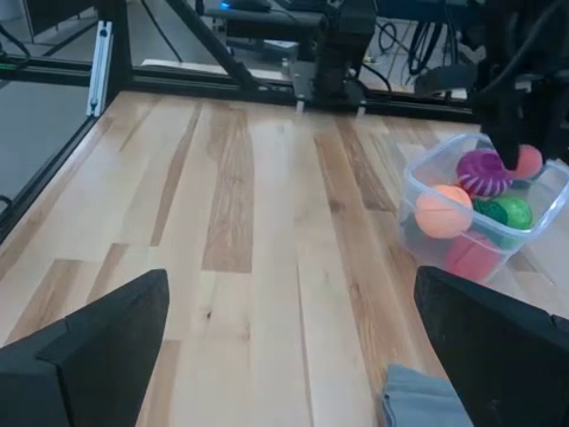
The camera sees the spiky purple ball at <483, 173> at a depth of 17 inches.
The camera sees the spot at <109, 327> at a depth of 3 inches.
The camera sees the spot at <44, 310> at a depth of 11 inches.
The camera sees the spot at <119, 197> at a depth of 16 inches.
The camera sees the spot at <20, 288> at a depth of 12 inches.
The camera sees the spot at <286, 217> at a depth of 17 inches.
